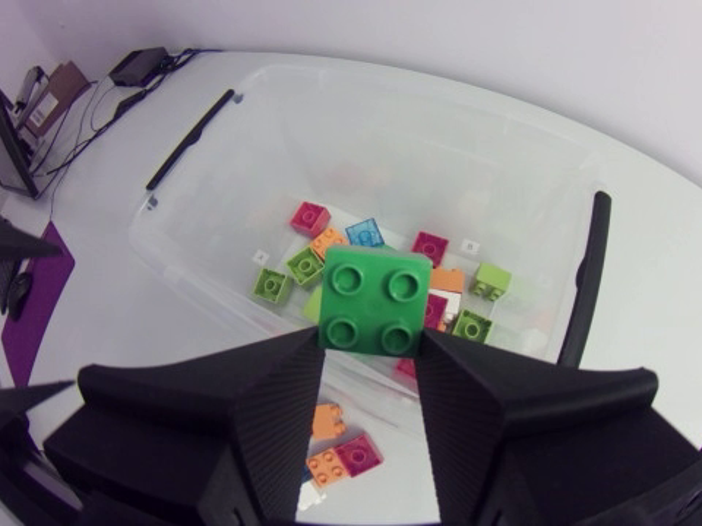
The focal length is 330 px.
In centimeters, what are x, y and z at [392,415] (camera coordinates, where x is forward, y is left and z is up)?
(12.7, -1.6, -6.4)

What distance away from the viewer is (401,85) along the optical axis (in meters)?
0.204

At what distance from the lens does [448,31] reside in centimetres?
38.1

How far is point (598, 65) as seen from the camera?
0.939 feet

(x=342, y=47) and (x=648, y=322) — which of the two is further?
(x=342, y=47)

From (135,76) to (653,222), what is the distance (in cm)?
111.0

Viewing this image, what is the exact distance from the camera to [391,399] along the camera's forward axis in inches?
5.05

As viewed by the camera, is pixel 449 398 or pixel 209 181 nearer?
pixel 449 398

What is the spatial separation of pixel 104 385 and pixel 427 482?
30.1cm

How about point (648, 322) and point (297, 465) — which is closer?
point (297, 465)

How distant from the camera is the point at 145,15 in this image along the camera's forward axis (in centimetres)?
60.8

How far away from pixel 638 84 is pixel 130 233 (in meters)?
0.579

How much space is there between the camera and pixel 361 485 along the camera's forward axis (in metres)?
0.262

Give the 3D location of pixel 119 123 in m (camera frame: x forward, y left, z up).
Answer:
(0.623, 0.582, 0.332)

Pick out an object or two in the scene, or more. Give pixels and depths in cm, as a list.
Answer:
- green brick (375,298): 9.2 cm

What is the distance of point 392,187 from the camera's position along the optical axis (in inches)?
11.61

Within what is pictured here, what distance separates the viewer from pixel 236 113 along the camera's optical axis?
24.2 centimetres

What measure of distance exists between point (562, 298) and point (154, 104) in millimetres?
825
